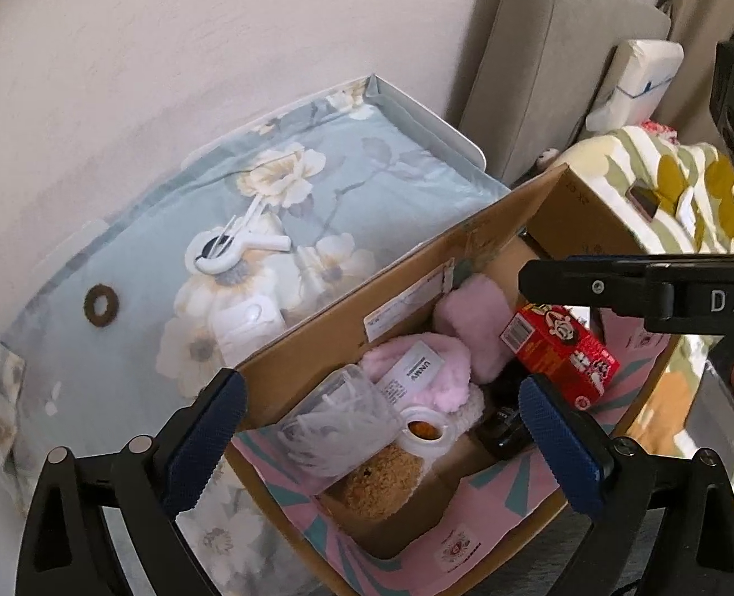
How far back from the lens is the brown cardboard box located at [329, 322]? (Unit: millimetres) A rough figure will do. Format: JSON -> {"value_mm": 192}
